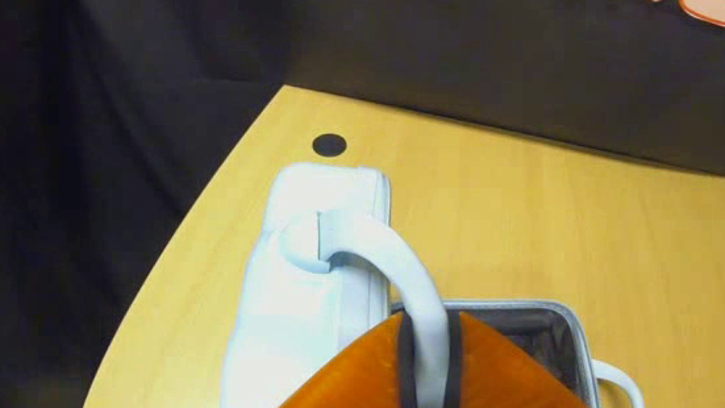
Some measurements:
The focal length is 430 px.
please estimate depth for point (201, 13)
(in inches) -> That's 24.4 inches.
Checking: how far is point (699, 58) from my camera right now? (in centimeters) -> The depth is 45.4 centimeters.
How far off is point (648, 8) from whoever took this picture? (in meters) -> 0.421 meters.
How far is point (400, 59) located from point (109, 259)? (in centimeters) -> About 79.5 centimeters, straight-line.
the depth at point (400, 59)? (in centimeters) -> 61.9 centimeters or so.
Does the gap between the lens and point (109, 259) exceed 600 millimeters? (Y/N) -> Y
